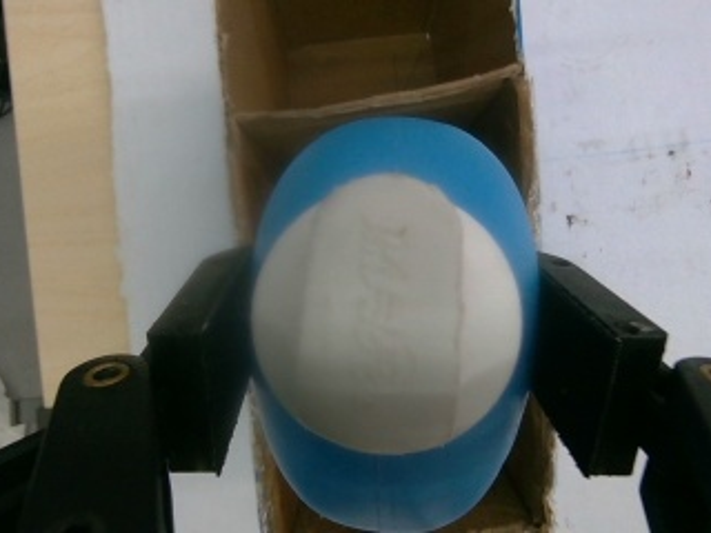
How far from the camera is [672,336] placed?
31.4 cm

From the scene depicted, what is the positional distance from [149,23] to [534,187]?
304 mm

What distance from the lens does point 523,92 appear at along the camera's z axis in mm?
153

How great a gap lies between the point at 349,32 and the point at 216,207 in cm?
14.4

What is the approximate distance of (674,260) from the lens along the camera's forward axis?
12.35 inches

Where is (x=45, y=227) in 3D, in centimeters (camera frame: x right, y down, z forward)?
(-23.2, -2.9, 35.0)

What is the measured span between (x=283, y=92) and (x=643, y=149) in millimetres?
231

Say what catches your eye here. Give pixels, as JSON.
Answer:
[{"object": "cardboard divider", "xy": [376, 94]}]

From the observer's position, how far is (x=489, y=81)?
153 millimetres

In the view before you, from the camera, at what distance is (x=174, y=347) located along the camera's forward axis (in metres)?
0.072

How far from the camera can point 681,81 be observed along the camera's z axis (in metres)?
0.314

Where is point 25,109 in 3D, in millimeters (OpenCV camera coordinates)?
(-249, -118, 351)

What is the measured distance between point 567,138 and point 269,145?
0.719 feet

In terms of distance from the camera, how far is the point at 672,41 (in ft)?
1.030

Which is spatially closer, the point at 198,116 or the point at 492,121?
the point at 492,121

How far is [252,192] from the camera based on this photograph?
0.172m

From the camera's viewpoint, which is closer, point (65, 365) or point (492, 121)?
point (492, 121)

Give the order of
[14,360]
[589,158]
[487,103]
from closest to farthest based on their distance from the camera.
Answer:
[487,103] → [589,158] → [14,360]
